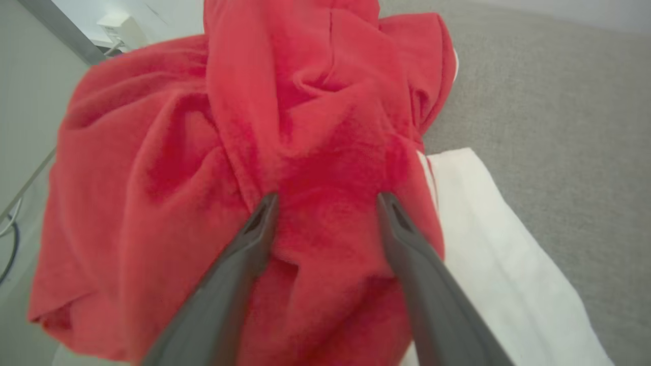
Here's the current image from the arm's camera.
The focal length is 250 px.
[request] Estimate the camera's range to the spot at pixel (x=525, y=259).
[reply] 11.6 cm.
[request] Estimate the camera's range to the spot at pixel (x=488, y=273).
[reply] 11.4 cm.
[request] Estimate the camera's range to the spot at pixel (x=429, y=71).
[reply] 13.4 cm.
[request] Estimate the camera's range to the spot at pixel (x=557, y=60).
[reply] 16.8 cm.
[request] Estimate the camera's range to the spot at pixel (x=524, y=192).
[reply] 12.9 cm.
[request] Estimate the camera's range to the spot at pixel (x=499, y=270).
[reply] 11.4 cm.
